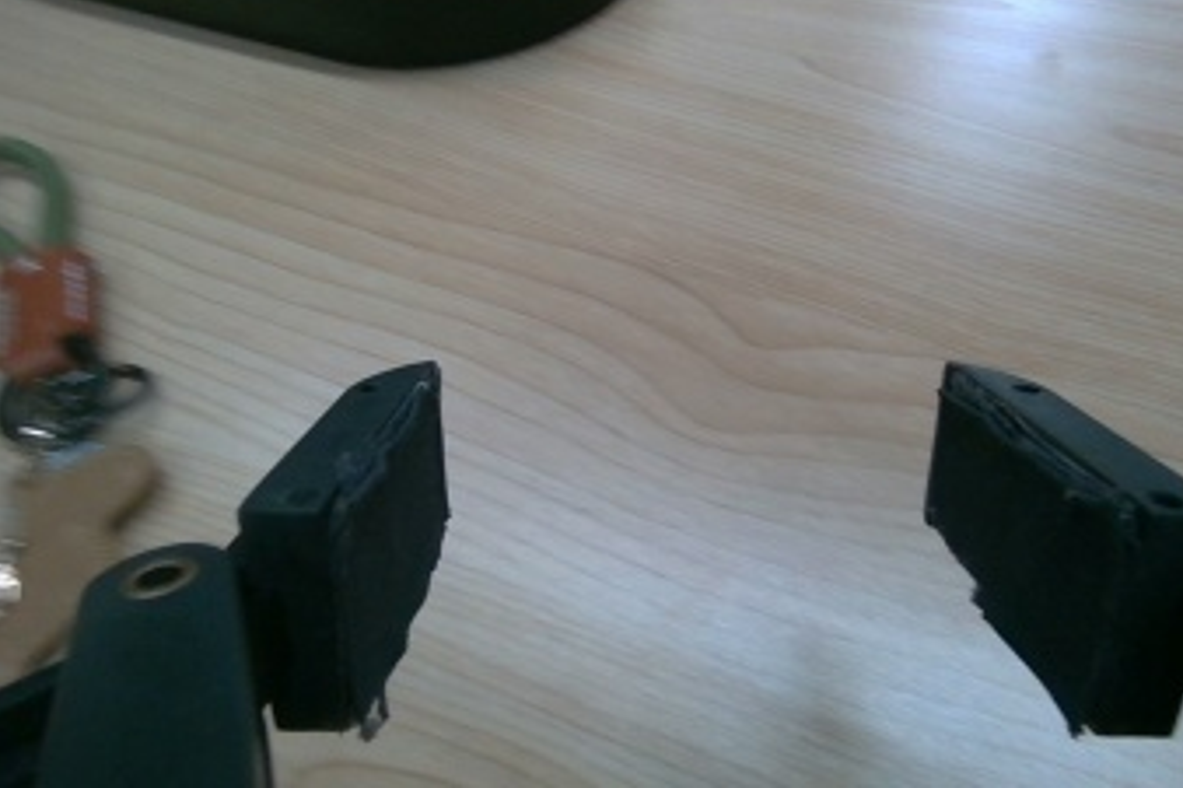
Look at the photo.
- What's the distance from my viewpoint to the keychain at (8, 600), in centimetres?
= 15.3
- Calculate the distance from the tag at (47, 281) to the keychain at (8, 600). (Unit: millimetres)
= 83
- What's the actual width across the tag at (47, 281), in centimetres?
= 2.3
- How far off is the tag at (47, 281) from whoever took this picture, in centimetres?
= 19.3
